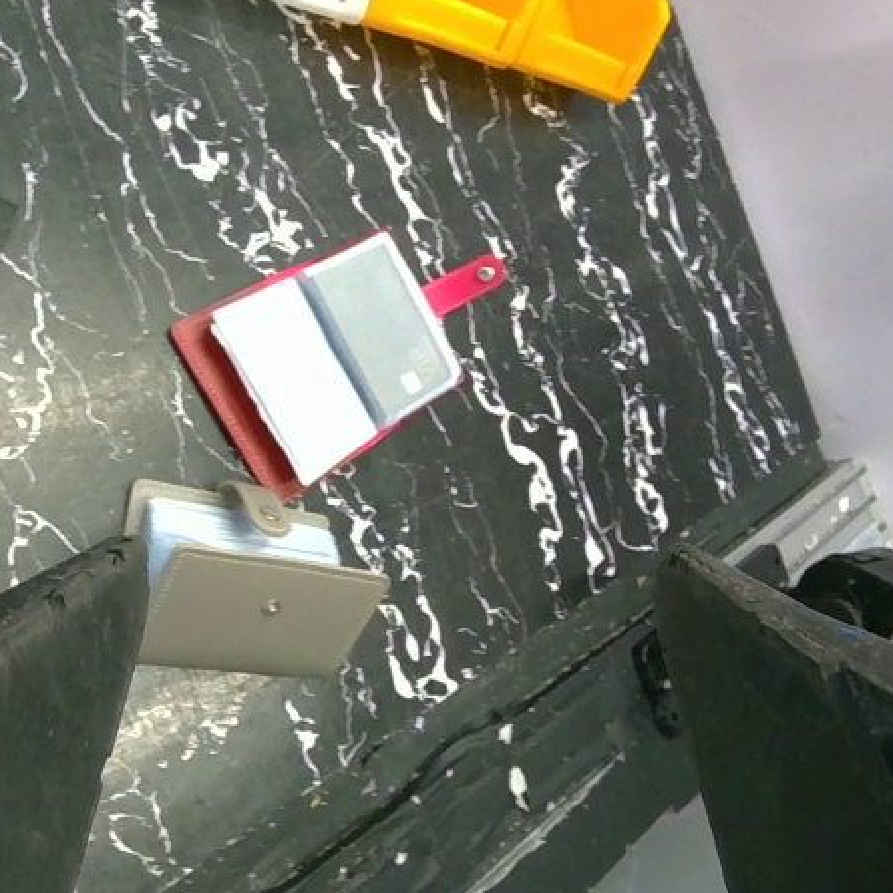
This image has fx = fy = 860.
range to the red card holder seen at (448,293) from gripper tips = 40.1 cm
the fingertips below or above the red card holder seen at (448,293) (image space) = below
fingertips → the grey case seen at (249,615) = 23.7 cm
